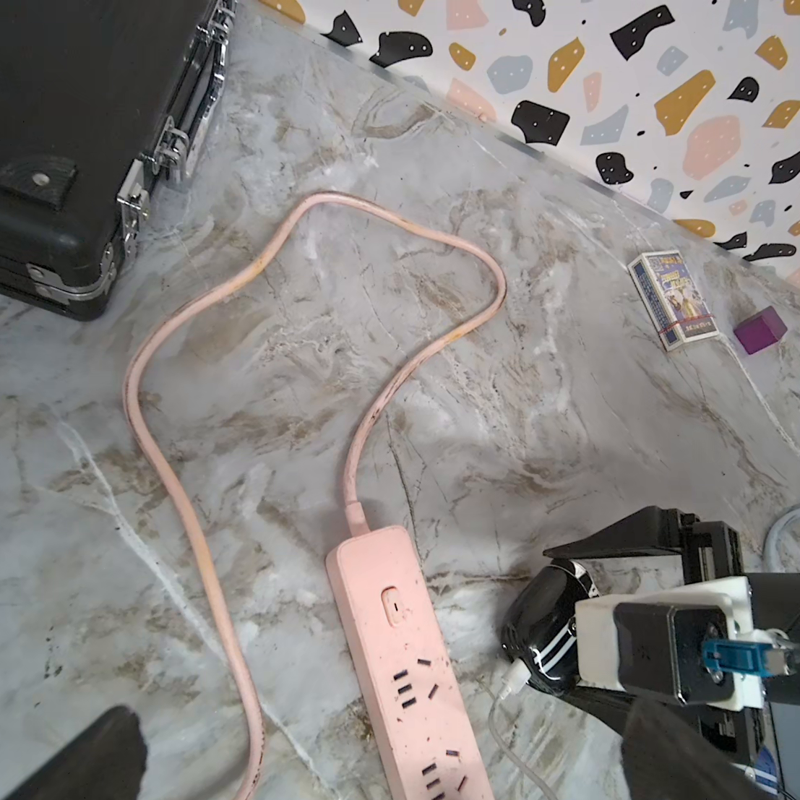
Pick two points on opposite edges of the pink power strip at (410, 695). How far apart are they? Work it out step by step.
Real span ≈ 4.7 cm
Opposite edges: (367, 709), (456, 682)
Apparent span = √((456 − 367)² + (709 − 682)²) = 93 px
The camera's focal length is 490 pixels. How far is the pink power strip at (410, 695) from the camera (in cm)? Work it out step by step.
Distance = focal length × real span / apparent span = 490 × 4.7 / 93 = 24.8 cm
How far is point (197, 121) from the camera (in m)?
0.299
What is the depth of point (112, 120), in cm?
23.3
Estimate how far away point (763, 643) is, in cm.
18.0
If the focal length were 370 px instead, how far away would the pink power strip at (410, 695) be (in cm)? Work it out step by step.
Distance = focal length × real span / apparent span = 370 × 4.7 / 93 = 18.7 cm
